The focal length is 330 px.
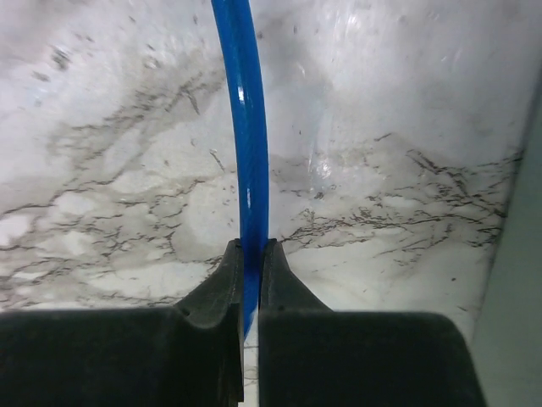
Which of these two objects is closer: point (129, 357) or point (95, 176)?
point (129, 357)

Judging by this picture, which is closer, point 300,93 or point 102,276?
point 300,93

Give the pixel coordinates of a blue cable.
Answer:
(246,127)

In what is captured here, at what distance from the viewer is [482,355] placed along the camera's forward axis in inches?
7.69

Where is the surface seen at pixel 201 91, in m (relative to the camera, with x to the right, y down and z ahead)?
(-0.034, -0.053, 0.154)

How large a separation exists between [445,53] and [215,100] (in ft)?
0.344

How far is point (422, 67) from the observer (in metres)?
0.147

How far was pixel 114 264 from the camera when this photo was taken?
0.200 meters

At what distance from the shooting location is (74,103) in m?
0.157

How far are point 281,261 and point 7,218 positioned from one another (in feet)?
0.558

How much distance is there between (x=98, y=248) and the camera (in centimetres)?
19.5

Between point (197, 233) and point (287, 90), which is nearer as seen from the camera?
point (287, 90)

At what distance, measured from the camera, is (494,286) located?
18.4cm

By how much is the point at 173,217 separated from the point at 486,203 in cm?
17.0

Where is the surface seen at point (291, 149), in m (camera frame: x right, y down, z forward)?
(0.009, -0.028, 0.166)

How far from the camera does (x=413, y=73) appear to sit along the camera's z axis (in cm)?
14.9

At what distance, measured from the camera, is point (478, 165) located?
16.7cm

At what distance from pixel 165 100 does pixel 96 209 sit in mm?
75
